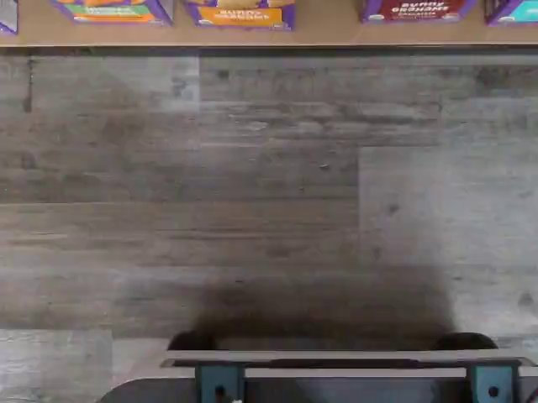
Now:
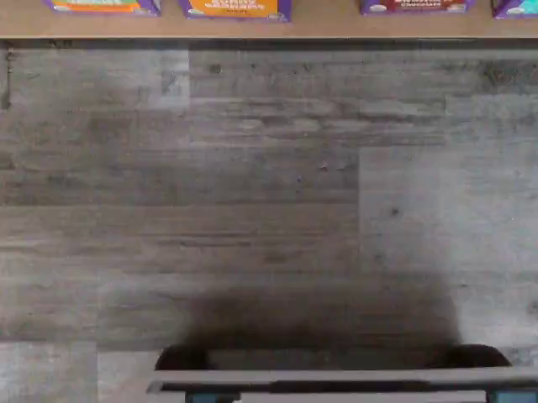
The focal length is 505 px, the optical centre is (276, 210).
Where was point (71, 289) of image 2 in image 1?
[88, 280]
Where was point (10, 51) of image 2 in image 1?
[32, 59]
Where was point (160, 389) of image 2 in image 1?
[173, 364]
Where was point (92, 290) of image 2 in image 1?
[108, 281]
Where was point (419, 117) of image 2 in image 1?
[416, 119]
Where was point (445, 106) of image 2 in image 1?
[442, 108]
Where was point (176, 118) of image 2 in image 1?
[186, 120]
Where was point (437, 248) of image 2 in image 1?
[433, 243]
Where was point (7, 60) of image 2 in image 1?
[29, 67]
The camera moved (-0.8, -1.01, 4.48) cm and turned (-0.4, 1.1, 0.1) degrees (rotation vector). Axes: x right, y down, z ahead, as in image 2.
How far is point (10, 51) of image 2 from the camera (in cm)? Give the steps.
In image 1: (32, 59)
Lens distortion: small
Without the rotation = (32, 59) rotated by (0.4, -1.1, -0.1) degrees = (19, 54)
Shift in x = 19 - 10 = 9 px, too small to triangulate
Depth by eye ≈ 74.8 cm
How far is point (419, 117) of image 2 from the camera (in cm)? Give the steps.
In image 1: (416, 119)
Lens distortion: small
Without the rotation = (416, 119) rotated by (0.4, -1.1, -0.1) degrees = (406, 116)
Shift in x = 406 - 419 = -13 px
Pixels from centre = 406 - 276 = 130 px
Depth = (focal length · move right - pixels from centre · move ahead) / shift = (505 · (-0.8) - 130 · 4.48) / (-13) = (-404 - 582.4) / (-13) = -986.4 / (-13) = 75.9 cm
